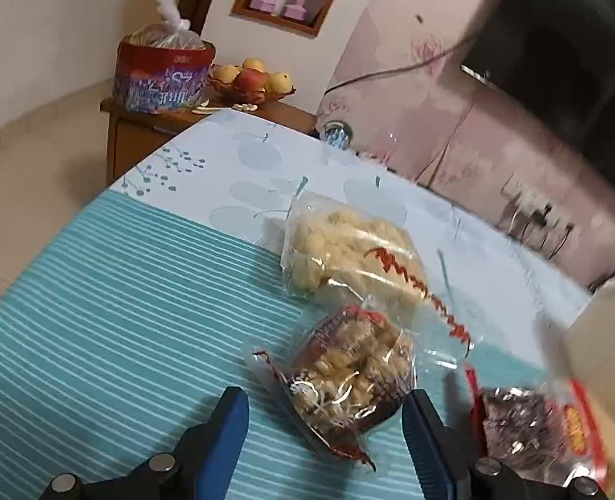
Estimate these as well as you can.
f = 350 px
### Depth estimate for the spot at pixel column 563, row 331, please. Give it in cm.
26.2cm

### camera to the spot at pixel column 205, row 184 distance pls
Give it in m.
0.222m

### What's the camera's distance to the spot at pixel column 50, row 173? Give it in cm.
117.8cm

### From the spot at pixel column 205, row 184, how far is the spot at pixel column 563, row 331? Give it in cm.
33.1cm

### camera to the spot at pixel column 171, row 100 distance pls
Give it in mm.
707mm

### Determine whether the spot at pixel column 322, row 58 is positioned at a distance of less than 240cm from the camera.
Yes

